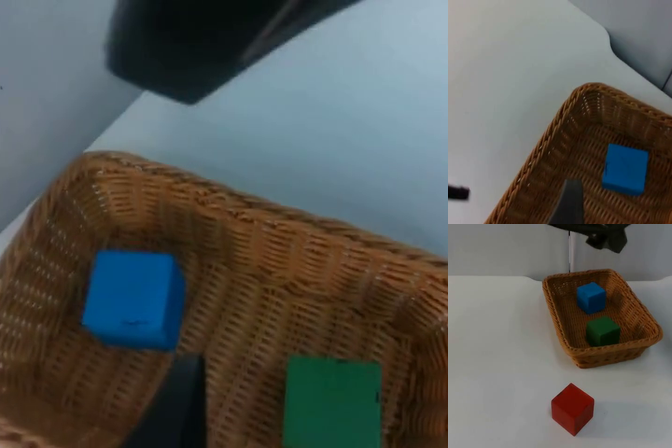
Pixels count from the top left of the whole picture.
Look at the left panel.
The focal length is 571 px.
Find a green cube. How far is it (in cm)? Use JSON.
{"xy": [332, 405], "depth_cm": 30.6}
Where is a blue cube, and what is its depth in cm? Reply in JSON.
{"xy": [134, 298], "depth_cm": 34.6}
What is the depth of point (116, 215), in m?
0.418
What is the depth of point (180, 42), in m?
0.110
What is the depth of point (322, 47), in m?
0.498
